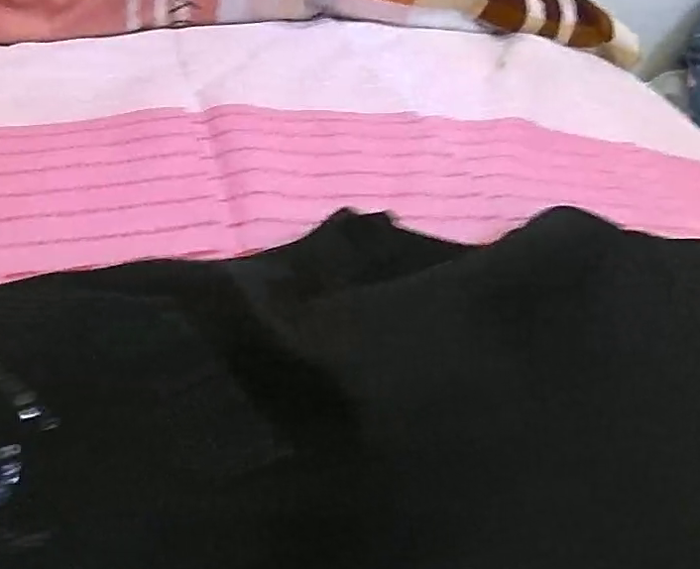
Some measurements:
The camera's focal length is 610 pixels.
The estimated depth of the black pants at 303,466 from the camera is 7.0 in.
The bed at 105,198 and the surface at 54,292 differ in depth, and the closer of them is the surface at 54,292.
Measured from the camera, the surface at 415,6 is 21.6 in away.
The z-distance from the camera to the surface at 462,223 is 12.9 in.
